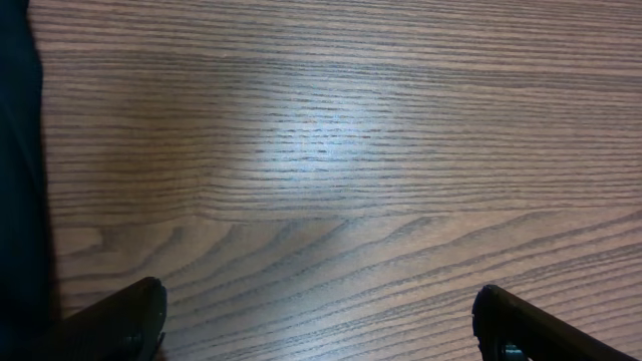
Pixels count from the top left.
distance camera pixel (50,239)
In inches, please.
Looks like 6.4 inches.
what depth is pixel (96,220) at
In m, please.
Looks like 0.166 metres.
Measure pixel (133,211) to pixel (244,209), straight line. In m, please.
Best guess: 0.056 metres.
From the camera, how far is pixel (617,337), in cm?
24.5 centimetres.
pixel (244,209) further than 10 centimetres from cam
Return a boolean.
true
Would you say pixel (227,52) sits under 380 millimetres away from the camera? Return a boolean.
true
